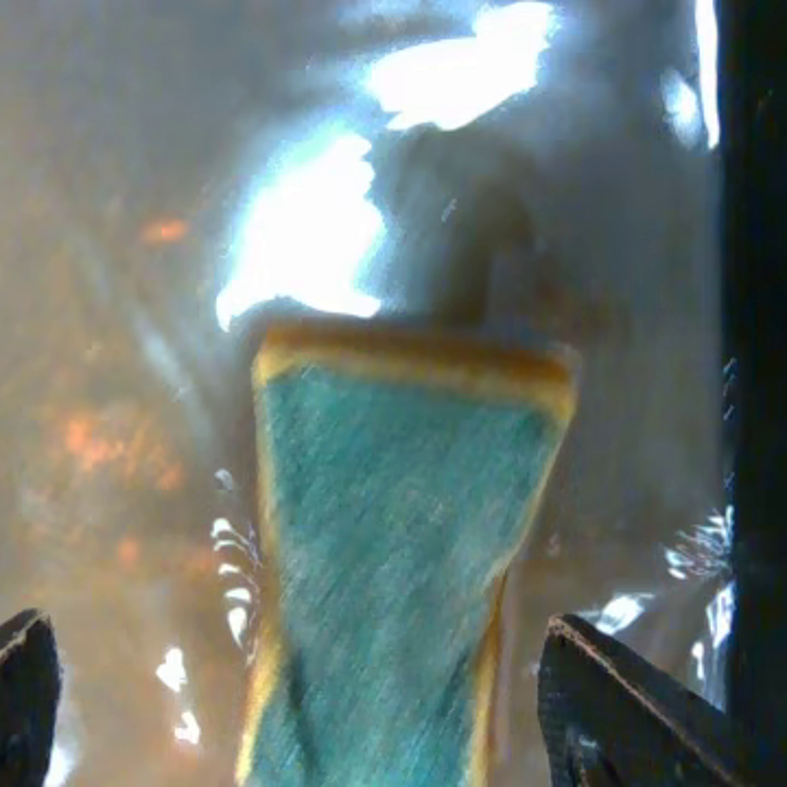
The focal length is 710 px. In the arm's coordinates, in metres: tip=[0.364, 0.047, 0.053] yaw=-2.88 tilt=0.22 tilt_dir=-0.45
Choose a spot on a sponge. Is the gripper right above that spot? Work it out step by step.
Sponge: at (420, 510)
Spot straight below the gripper: (341, 480)
Gap right in the image ≈ 0.016 m
Gap up in the image ≈ 0.002 m
Image right, in the arm's axes = (cos(yaw), sin(yaw)) = (cos(-2.88), sin(-2.88)) = (-0.966, -0.259)
Image up, in the arm's axes = (-sin(yaw), cos(yaw)) = (0.259, -0.966)
Move = gap right × image right + gap up × image up = 0.016 × (-0.966, -0.259) + 0.002 × (0.259, -0.966) = (-0.015, -0.006) m
Goal = tip + move = (0.364, 0.047) + (-0.015, -0.006) = (0.349, 0.041) m
Length of the move = √((-0.015)² + (-0.006)²) = 0.016 m
Lined up (within 0.02 m)? 0.016 < 0.02, so yes
